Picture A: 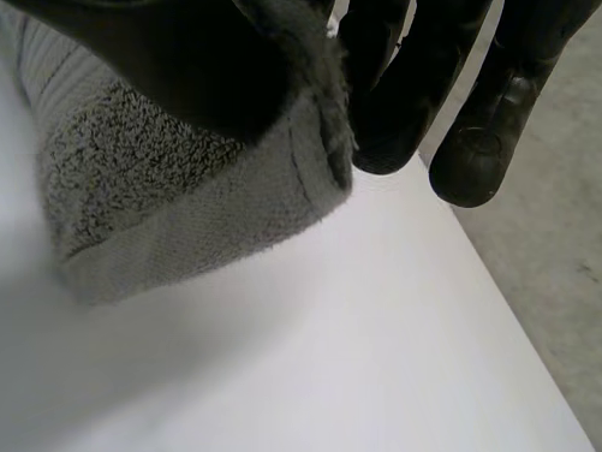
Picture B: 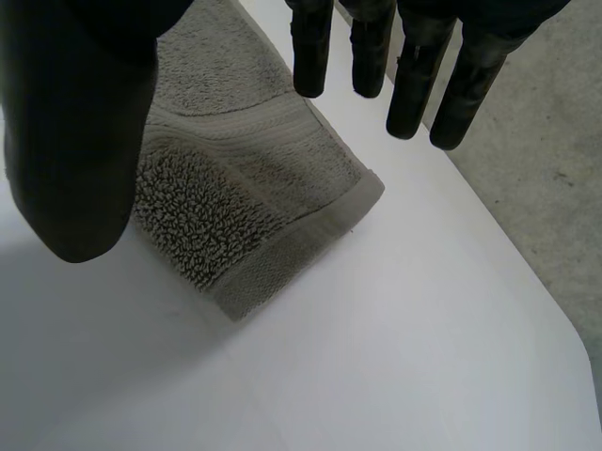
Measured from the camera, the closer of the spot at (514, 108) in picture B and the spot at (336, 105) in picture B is the spot at (336, 105) in picture B.
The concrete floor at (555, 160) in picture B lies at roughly 522 mm from the camera.
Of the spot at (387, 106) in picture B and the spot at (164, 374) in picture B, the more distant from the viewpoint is the spot at (387, 106) in picture B.
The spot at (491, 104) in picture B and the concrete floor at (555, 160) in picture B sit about 119 mm from each other.
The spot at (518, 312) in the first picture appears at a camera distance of 630 mm.
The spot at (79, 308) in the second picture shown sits 129 mm from the camera.
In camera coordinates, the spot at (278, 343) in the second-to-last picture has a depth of 266 mm.
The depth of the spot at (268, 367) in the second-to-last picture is 252 mm.
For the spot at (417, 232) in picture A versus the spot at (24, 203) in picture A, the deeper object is the spot at (417, 232) in picture A.
